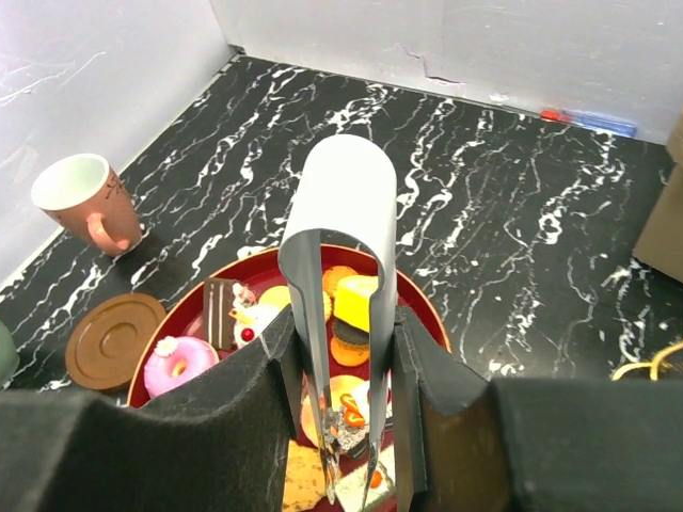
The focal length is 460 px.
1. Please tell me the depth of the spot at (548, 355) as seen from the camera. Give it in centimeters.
42.0 cm
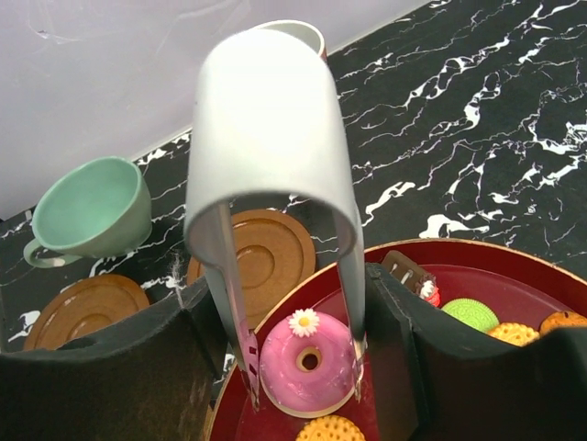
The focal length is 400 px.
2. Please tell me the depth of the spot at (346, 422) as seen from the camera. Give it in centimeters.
25.0 cm
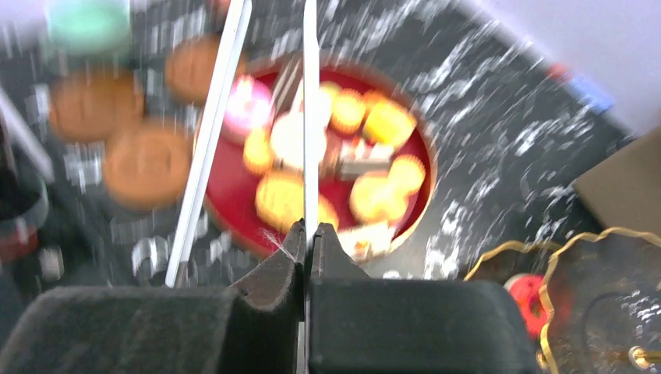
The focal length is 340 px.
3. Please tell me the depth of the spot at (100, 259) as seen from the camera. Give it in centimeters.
35.2 cm
